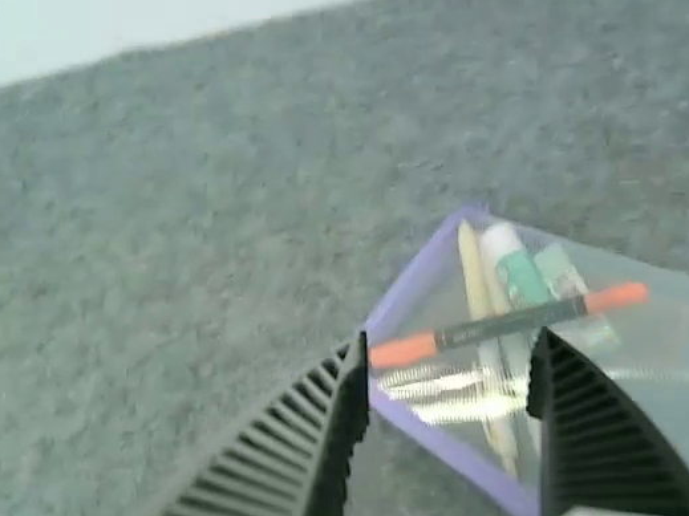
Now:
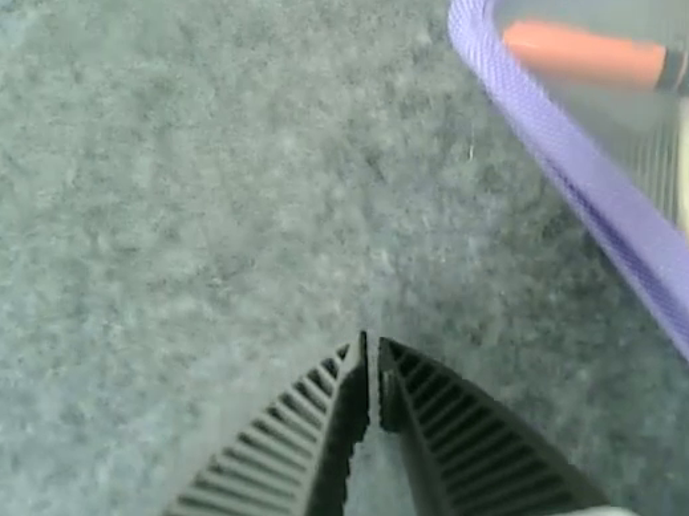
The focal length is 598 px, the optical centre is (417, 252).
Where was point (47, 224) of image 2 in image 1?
[130, 514]
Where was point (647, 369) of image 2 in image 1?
out of view
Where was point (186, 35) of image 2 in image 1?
[193, 372]
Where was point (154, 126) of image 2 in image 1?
[184, 436]
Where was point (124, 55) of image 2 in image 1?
[157, 393]
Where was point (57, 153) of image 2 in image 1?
[128, 466]
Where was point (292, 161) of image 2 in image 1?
hidden
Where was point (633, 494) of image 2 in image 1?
out of view
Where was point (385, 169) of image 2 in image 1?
hidden
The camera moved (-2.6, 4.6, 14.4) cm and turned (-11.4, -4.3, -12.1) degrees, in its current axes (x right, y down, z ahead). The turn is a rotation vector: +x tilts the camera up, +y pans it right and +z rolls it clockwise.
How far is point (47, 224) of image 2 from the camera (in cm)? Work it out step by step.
In image 1: (130, 514)
Lens distortion: small
Corrected for the turn = (130, 514) rotated by (11.4, 4.3, 12.1) degrees = (165, 322)
Disparity in x = 165 - 47 = 118 px
Pixels from centre = 165 - 417 = -252 px
Depth = (focal length * move right - pixels from centre * move ahead) / disparity = (598 * (-2.6) - (-252) * 14.4) / 118 = (-1554.8 - (-3628.8)) / 118 = 2074 / 118 = 17.6 cm
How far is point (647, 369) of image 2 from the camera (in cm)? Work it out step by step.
In image 1: out of view, so can't triangulate
Depth by eye ~ 15.6 cm
